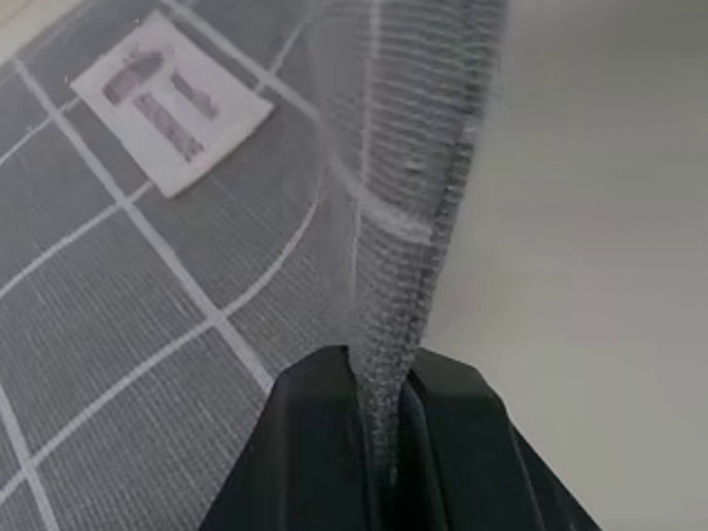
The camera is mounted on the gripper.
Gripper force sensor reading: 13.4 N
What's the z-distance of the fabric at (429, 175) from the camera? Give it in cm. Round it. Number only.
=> 8
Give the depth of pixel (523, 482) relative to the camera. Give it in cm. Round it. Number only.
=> 7
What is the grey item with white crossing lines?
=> It is a piece of fabric that looks like a cloth or towel.
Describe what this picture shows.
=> Dark gripper jaws are pinching a fold of grey cloth with white lines and a small pale patch, with a plain pale surface to the right.
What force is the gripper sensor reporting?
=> The gripper force sensor reports 13.4 N.
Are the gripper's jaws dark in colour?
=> Yes, the gripper's jaws are dark.
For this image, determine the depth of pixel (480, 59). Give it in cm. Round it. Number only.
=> 8
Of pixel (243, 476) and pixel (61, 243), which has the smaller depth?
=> pixel (243, 476)
